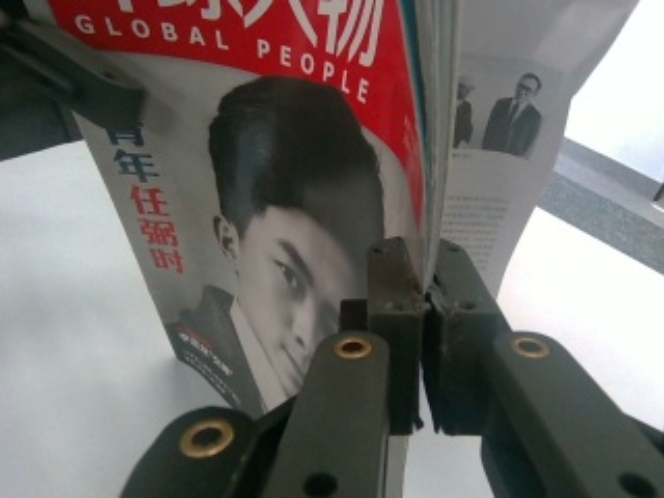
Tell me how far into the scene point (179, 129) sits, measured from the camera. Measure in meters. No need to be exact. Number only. 0.18
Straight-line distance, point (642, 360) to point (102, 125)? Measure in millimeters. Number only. 368
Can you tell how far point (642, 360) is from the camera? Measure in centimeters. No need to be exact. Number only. 32
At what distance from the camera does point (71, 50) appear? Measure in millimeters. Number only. 138
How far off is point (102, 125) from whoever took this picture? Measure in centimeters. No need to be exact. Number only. 16
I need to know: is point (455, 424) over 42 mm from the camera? Yes.
